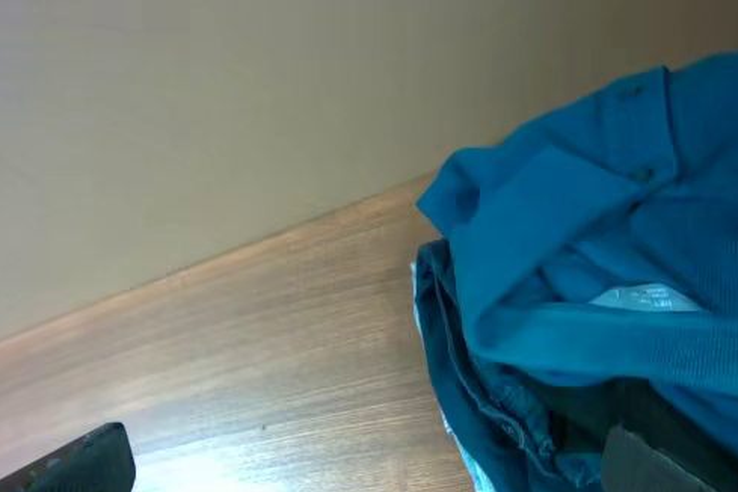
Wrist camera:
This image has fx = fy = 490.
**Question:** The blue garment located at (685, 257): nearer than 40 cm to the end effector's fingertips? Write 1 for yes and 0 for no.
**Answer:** 1

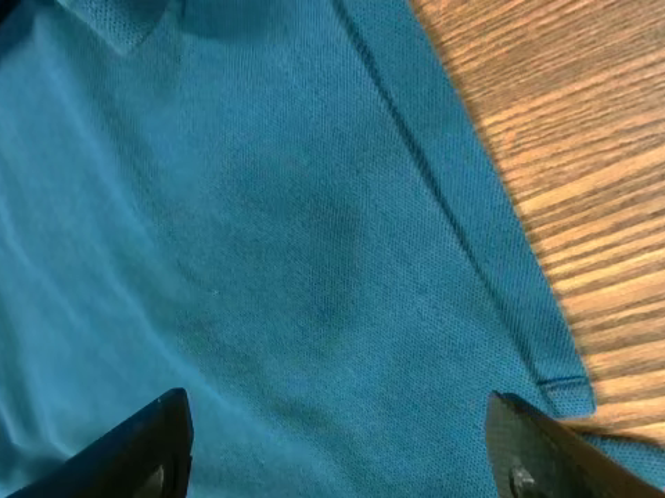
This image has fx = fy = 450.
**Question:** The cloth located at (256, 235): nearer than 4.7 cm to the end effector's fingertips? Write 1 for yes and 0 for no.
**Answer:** 0

